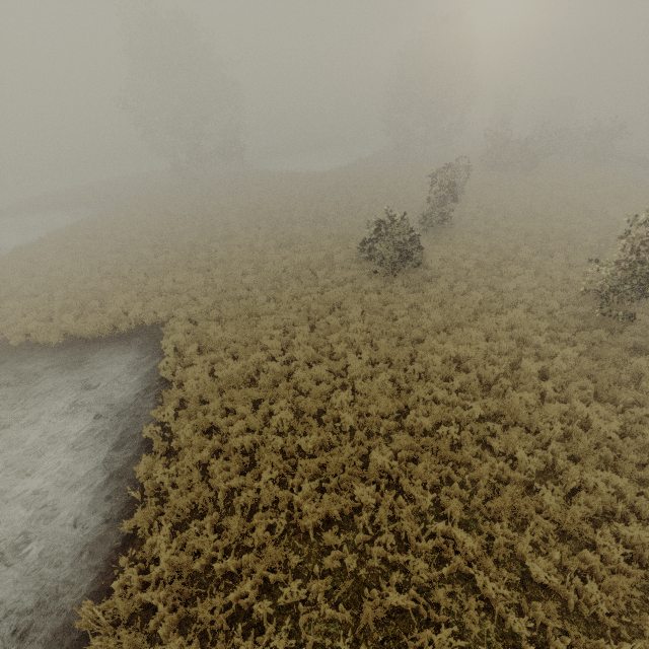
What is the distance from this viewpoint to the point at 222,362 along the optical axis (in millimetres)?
11586

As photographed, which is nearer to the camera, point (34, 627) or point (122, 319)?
point (34, 627)

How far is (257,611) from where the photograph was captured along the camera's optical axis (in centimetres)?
589

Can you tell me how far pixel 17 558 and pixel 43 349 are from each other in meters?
9.23

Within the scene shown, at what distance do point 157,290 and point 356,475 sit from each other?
47.1 feet

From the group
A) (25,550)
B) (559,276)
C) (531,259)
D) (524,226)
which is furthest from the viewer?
(524,226)

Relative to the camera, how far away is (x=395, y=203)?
26391mm

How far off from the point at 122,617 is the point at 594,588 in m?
8.13

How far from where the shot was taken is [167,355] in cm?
1259

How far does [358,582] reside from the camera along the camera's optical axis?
20.1 ft

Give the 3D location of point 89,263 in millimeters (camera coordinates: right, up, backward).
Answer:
(-14774, 3861, -20422)

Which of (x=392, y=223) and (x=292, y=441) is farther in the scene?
(x=392, y=223)

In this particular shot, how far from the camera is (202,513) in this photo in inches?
293

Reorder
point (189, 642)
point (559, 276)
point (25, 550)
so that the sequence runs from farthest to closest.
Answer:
point (559, 276) → point (25, 550) → point (189, 642)

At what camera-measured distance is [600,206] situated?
70.0 ft

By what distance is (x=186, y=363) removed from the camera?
11953mm

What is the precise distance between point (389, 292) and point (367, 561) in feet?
35.8

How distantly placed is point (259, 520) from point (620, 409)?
971 centimetres

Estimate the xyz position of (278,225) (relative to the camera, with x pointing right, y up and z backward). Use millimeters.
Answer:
(-3508, 7517, -24672)

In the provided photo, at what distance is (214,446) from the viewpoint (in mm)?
8734

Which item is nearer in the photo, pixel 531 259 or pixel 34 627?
pixel 34 627
